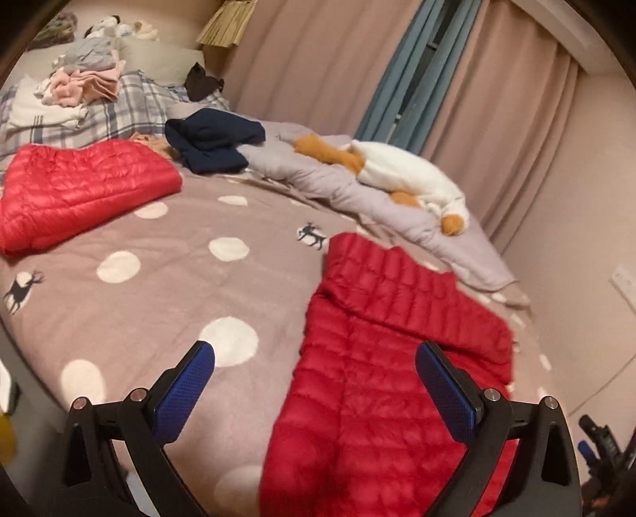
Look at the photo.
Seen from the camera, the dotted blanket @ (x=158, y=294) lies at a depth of 255 mm.
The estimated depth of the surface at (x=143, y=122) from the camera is 578 mm.
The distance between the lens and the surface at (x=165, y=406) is 61 mm.
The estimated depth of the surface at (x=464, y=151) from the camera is 1115 mm.
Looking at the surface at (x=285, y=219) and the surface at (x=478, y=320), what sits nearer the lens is the surface at (x=478, y=320).
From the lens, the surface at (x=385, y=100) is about 1085 mm away.
